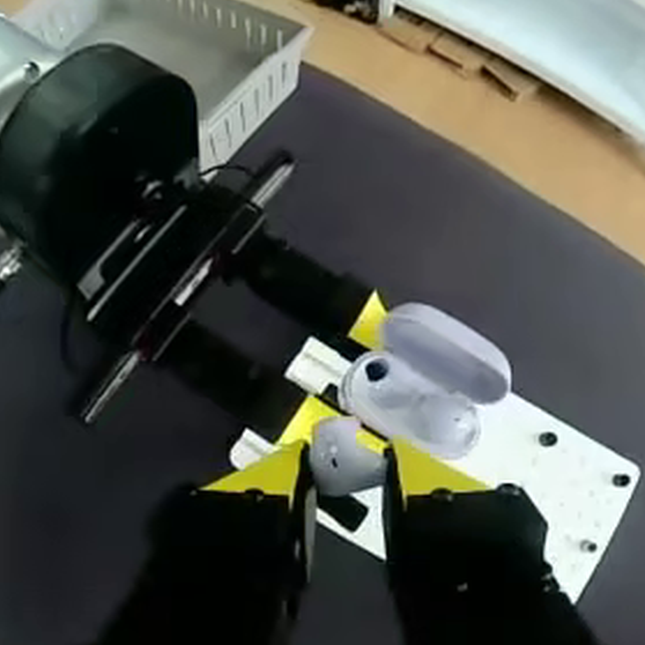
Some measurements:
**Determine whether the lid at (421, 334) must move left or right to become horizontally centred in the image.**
left

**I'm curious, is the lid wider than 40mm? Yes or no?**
no

